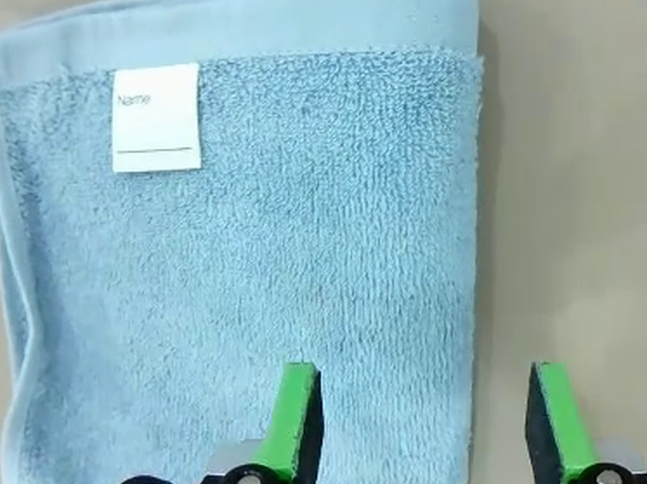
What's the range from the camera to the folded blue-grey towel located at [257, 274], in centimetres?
About 18.9 cm
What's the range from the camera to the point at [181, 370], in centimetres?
About 20.5 cm
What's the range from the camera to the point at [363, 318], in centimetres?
About 18.0 cm
